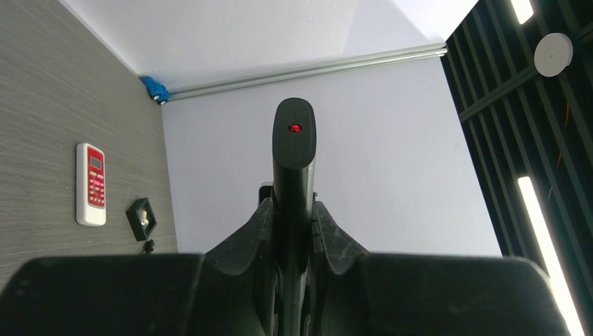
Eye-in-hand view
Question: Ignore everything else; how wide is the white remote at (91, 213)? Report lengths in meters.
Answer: Roughly 0.045 m

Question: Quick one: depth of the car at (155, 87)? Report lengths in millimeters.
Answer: Roughly 850 mm

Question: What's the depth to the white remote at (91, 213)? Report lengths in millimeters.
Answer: Roughly 470 mm

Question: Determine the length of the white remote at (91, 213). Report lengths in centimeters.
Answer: Roughly 13.3 cm

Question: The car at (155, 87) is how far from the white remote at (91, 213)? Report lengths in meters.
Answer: Roughly 0.490 m

